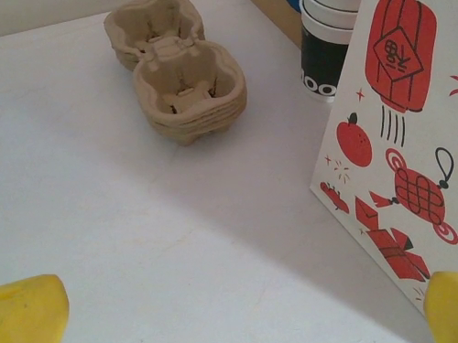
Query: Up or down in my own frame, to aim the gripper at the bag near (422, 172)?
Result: down
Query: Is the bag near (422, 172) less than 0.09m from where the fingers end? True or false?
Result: false
